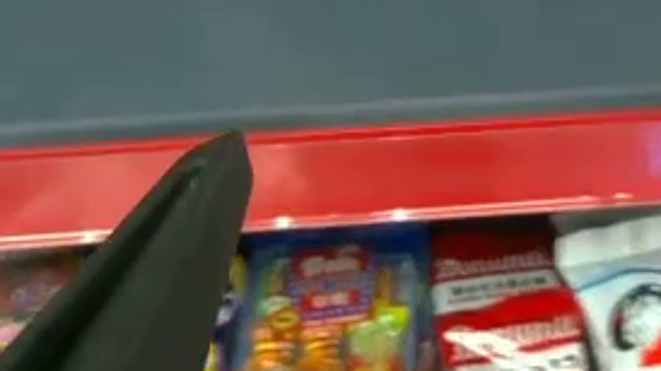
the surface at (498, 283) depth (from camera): 70.4 cm
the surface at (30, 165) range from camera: 34.2 cm
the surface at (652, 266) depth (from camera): 66.6 cm
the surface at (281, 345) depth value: 69.5 cm
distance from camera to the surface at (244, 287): 74.2 cm
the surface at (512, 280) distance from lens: 70.0 cm
